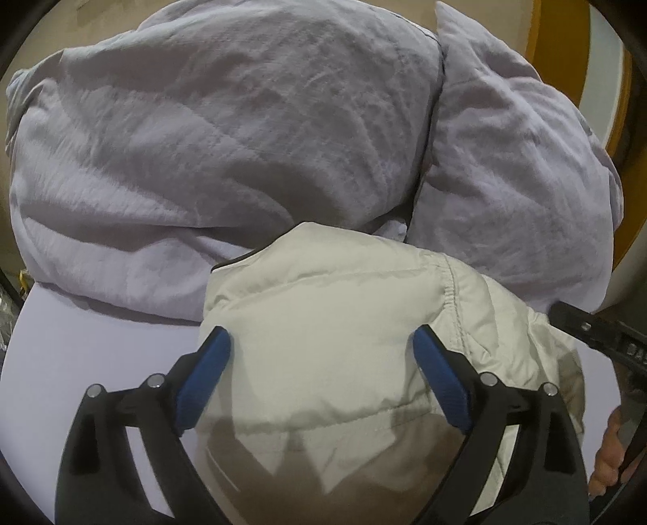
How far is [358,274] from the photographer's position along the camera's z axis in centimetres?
13.2

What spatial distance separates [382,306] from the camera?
122 mm

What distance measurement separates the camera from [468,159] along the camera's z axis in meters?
0.19

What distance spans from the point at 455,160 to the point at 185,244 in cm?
26.5

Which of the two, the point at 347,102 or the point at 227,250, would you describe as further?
the point at 227,250

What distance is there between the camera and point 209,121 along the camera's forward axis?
0.459 ft

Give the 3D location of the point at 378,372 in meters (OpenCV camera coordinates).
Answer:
(0.027, 0.051, 0.108)

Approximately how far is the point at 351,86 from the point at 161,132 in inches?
5.67

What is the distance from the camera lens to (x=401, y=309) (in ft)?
0.40

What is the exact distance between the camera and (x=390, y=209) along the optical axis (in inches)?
10.08

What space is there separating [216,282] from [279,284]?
0.04 metres

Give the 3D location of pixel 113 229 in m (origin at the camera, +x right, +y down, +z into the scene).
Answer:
(-0.200, -0.032, 0.176)

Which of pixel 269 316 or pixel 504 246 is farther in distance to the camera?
pixel 504 246

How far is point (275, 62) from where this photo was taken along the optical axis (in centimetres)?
12.3

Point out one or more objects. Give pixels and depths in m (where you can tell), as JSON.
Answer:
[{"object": "rolled duvet", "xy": [242, 141], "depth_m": 0.150}, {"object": "pale lilac sheet", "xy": [101, 355]}, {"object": "cream padded jacket", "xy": [344, 323], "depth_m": 0.119}]

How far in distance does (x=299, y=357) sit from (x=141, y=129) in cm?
19.6

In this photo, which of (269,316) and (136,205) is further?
(136,205)

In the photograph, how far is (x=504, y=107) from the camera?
15.0 centimetres
